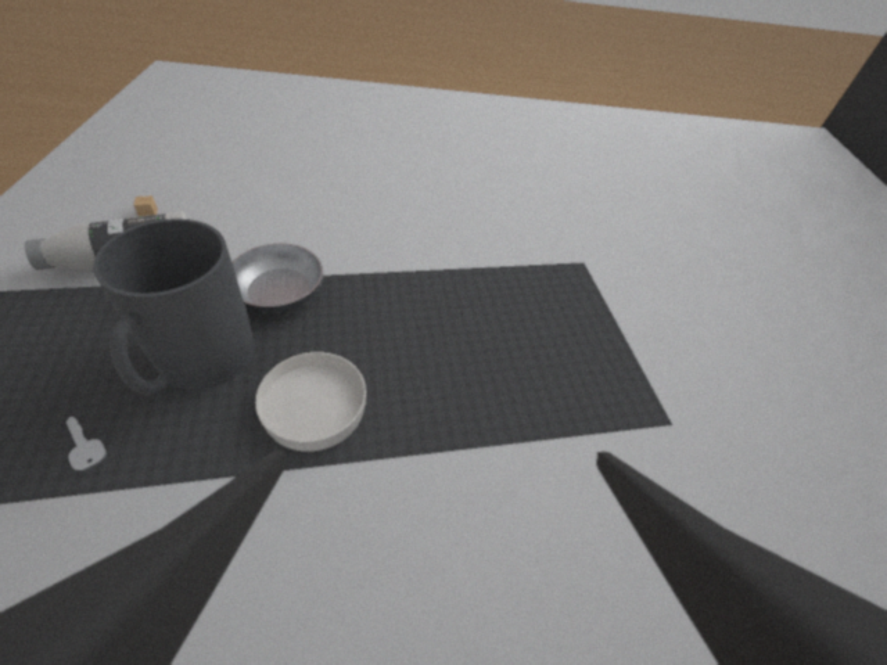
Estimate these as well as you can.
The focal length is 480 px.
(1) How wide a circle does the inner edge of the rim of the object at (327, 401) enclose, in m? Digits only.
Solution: 0.087
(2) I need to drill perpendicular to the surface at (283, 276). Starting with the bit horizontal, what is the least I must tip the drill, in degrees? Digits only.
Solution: 90
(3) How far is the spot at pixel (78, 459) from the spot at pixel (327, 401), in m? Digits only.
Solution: 0.188
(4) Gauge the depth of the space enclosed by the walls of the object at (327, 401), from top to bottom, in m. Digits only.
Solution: 0.015
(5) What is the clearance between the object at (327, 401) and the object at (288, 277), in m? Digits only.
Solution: 0.061
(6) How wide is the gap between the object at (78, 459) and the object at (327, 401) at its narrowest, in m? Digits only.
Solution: 0.115
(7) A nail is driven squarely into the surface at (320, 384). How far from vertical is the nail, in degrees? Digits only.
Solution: 0
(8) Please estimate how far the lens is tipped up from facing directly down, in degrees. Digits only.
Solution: 42
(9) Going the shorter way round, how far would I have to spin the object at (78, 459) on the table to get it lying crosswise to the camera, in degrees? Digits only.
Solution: 49
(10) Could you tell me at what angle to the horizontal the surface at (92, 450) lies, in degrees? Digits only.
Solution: 0
